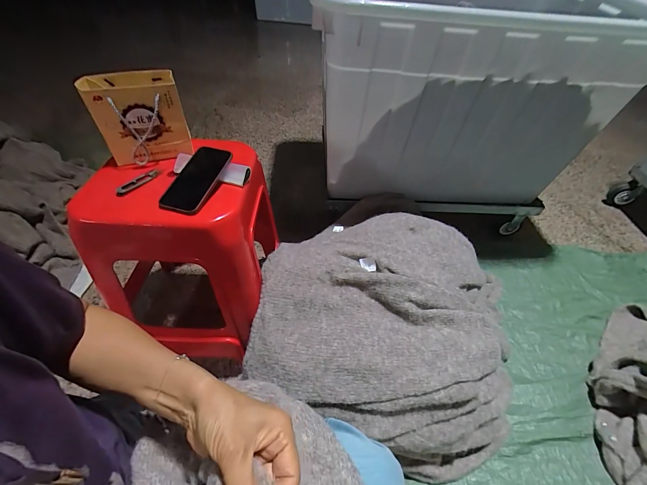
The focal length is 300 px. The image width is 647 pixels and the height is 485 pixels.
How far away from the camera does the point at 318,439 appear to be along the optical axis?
368mm

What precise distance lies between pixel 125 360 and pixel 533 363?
1016mm

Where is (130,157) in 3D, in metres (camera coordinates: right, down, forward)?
(-0.380, -0.168, 0.594)

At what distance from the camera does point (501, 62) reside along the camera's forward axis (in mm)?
706

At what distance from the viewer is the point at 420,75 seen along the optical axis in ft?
2.435

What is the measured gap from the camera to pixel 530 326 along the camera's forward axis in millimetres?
952

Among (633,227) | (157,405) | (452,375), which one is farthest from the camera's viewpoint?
(633,227)

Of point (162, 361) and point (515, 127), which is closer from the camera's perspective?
point (162, 361)

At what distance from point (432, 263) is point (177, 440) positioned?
58.5cm

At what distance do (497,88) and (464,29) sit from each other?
0.179 m

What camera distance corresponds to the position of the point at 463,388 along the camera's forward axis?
585mm

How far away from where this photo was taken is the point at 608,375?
2.520ft

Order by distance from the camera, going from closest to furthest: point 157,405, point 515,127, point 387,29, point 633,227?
1. point 157,405
2. point 387,29
3. point 515,127
4. point 633,227

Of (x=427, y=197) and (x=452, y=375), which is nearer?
(x=452, y=375)

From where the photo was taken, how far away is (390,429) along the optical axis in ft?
1.943

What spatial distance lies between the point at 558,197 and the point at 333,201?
109.0 cm

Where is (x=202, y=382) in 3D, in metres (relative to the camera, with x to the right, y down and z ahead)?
(-0.114, 0.131, 0.284)

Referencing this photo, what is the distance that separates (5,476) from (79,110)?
5.581 ft

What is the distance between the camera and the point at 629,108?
1.659 meters

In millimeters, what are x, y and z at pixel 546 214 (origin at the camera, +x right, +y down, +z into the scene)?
(957, -121, 1299)

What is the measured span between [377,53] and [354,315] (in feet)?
1.900

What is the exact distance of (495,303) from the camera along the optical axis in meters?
0.993

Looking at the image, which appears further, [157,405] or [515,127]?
[515,127]
